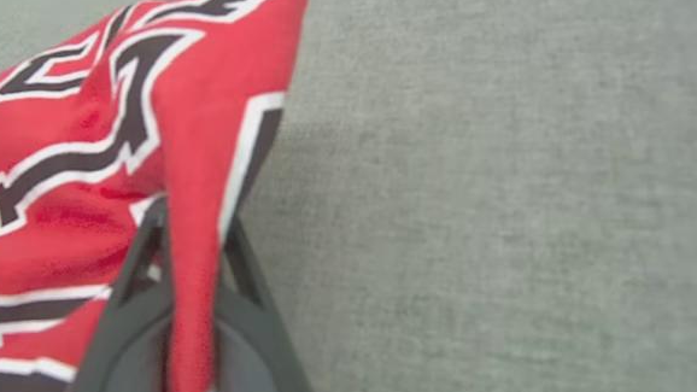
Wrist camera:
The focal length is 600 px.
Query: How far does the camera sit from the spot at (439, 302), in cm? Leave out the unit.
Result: 13.6
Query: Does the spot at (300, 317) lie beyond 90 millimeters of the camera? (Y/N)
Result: Y
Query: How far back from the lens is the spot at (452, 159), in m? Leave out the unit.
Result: 0.162
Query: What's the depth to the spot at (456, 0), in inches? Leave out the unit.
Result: 8.3
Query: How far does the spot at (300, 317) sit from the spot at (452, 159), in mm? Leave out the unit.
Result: 58
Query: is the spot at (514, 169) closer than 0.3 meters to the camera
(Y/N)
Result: Y
